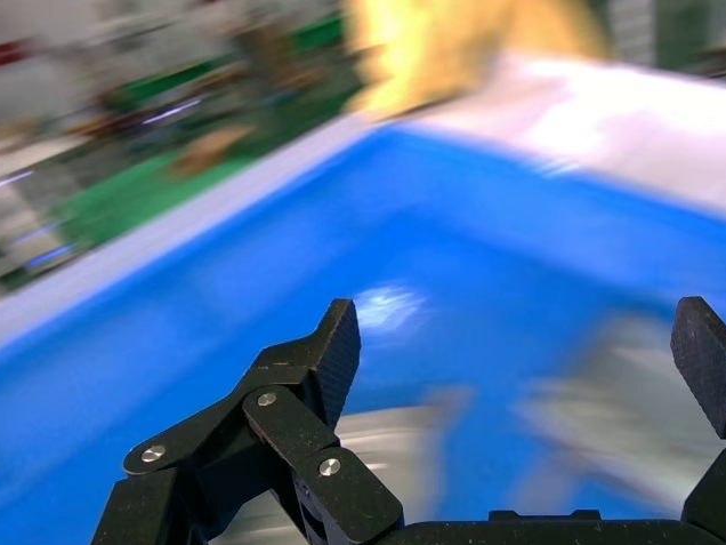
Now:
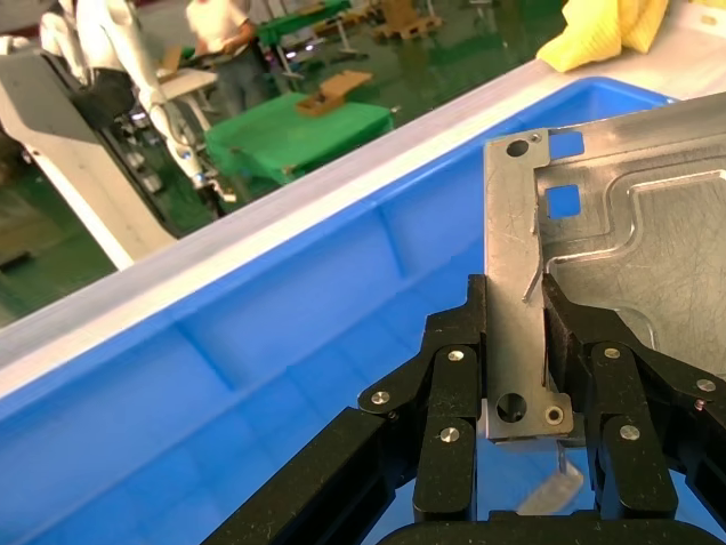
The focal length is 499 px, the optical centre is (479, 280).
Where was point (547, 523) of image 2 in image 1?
on the gripper
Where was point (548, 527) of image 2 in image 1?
on the gripper
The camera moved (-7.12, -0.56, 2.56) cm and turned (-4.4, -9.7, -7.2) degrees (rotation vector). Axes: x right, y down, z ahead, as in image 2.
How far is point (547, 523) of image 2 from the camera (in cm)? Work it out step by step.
Same point in image 1: it moves with the camera, so can't triangulate
Depth by eye ~ 7.2 cm
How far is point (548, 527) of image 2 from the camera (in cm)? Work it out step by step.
Same point in image 1: it moves with the camera, so can't triangulate
Depth by eye ~ 7.1 cm
